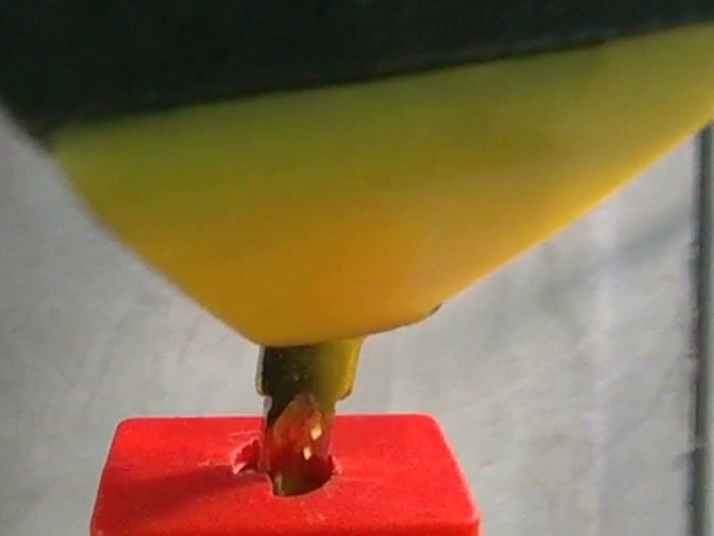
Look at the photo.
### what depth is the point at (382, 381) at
Along the camera's viewing axis, the point at (382, 381) is 8.8 in out.

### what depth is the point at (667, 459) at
Along the camera's viewing axis, the point at (667, 459) is 8.7 in out.

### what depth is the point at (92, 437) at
Along the camera's viewing axis, the point at (92, 437) is 8.6 in out.

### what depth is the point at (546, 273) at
Along the camera's viewing axis, the point at (546, 273) is 9.2 in out.

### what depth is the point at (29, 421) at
Along the camera's viewing axis, the point at (29, 421) is 8.6 in out.

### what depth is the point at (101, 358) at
Along the camera's viewing axis, the point at (101, 358) is 8.8 in out.

